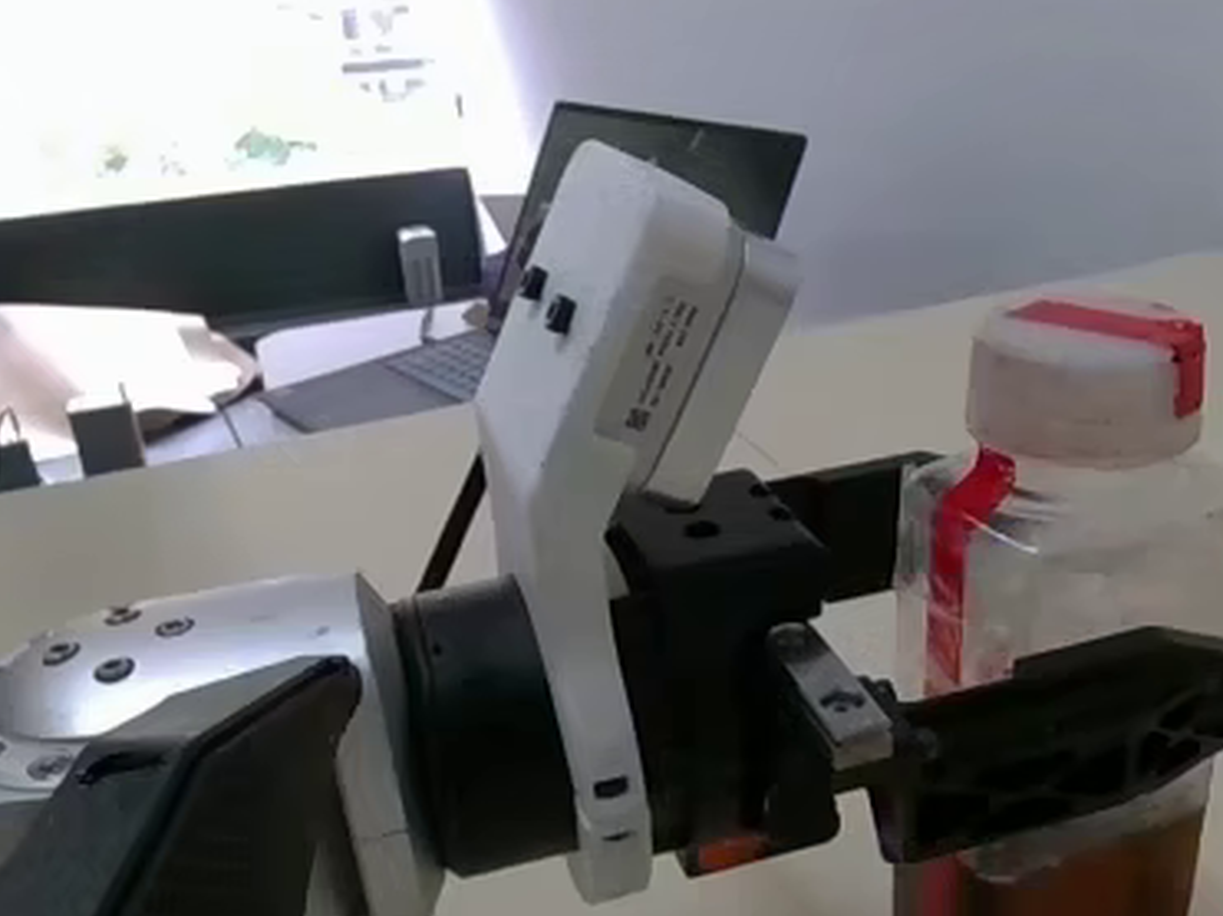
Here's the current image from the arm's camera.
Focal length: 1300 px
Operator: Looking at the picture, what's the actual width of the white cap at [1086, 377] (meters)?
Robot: Best guess: 0.039 m.
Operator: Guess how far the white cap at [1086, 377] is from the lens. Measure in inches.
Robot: Estimated at 8.7 in.
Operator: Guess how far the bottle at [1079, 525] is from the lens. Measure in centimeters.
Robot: That's 22.6 cm.
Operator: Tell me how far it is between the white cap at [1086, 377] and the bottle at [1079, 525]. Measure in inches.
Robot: About 1.0 in.
